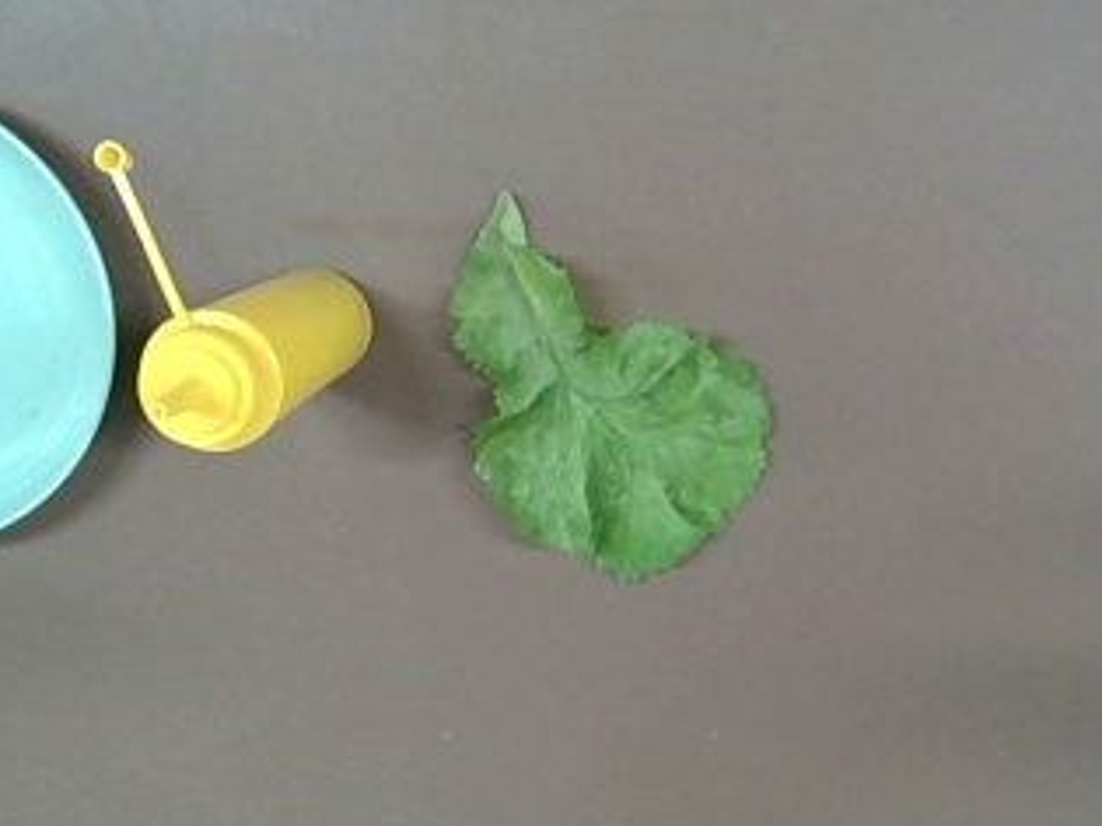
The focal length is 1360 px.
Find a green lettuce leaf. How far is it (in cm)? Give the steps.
Location: (627, 439)
Opposite edges: (455, 320), (729, 514)
Apparent size = √((729 − 455)² + (514 − 320)²) = 336 px
Real size ≈ 14.3 cm
Depth = focal length × real size ÷ apparent size = 1360 × 14.3 ÷ 336 = 57.9 cm
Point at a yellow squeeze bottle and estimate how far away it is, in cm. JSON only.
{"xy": [229, 365], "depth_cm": 43.1}
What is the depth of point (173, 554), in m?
0.60
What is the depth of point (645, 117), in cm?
55.7
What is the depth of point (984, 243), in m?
0.56
